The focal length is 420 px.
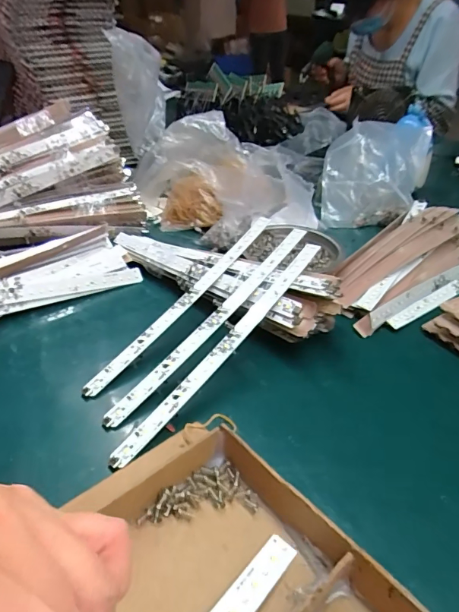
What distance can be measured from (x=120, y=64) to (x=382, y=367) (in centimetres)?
63.1

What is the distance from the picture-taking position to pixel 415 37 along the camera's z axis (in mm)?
1121

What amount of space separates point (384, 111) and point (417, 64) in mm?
410

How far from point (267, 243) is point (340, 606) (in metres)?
0.401

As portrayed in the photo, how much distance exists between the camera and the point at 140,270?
0.519 meters

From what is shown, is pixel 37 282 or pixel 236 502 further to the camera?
pixel 37 282

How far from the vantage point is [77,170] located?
1.845 feet

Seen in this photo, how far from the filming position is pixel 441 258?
54.1 centimetres

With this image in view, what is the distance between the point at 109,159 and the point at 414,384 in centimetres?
46.5

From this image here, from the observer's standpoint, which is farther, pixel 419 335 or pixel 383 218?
pixel 383 218

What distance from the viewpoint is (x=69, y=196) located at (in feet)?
1.867

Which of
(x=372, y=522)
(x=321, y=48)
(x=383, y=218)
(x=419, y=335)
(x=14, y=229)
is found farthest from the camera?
(x=321, y=48)

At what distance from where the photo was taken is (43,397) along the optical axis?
35.4cm

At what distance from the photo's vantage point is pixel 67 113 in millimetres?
662

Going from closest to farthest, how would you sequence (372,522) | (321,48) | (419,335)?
1. (372,522)
2. (419,335)
3. (321,48)

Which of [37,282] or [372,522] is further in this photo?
[37,282]

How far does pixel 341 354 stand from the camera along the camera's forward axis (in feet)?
1.391

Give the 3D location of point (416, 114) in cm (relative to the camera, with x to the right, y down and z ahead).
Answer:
(31.6, -32.5, 71.7)

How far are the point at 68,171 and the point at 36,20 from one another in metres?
0.330

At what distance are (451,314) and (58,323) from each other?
401 mm

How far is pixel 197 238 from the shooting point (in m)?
0.619

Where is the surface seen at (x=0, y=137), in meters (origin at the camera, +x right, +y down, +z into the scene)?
(-0.335, -0.248, 0.620)

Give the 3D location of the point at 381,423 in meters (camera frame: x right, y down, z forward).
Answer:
(0.129, 0.100, 0.360)
